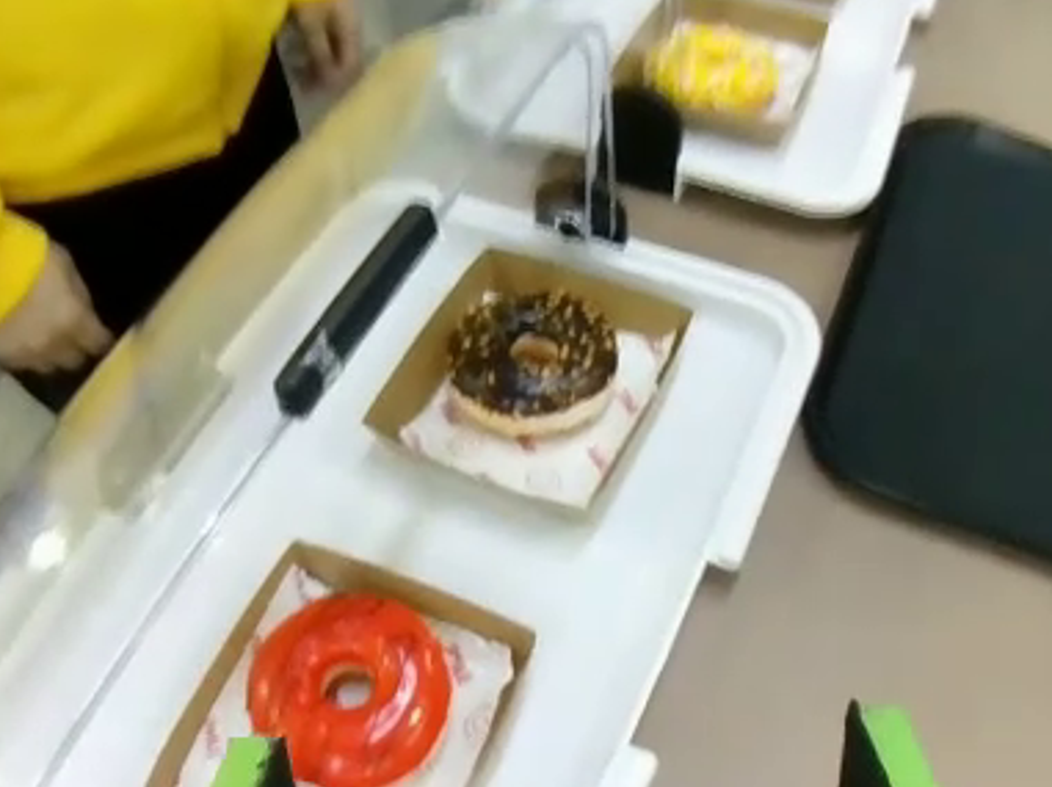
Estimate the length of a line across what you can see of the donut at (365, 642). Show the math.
Actual size ≈ 9.0 cm
Edge pixels: (249, 693), (451, 693)
Size in the image = 451 - 249 = 202 px
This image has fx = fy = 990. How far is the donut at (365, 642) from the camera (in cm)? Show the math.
Depth = focal length · actual size / size in the image = 990 · 9.0 / 202 = 44.1 cm
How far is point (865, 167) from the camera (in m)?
0.61
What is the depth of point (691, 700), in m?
0.45
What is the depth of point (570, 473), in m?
0.51
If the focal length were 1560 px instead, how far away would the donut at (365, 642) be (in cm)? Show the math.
Depth = focal length · actual size / size in the image = 1560 · 9.0 / 202 = 69.5 cm
